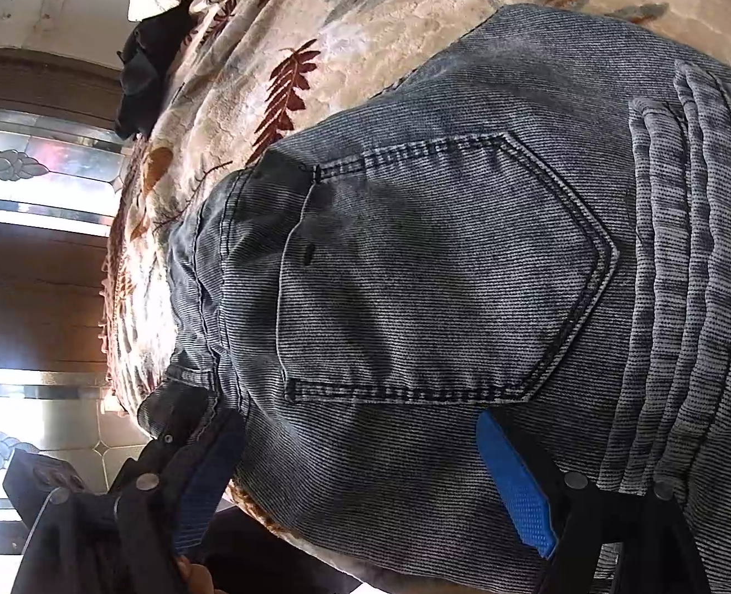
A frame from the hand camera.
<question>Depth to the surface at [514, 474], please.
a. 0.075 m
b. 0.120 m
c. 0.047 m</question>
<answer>a. 0.075 m</answer>
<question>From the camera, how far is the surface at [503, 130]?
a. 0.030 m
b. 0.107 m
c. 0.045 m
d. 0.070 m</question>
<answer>b. 0.107 m</answer>
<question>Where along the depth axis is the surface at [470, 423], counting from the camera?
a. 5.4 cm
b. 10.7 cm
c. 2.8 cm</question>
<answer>b. 10.7 cm</answer>
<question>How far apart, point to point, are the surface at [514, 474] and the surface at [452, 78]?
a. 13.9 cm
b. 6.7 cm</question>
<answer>a. 13.9 cm</answer>
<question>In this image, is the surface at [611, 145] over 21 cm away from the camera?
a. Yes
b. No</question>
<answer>b. No</answer>
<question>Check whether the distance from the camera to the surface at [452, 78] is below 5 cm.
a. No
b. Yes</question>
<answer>a. No</answer>
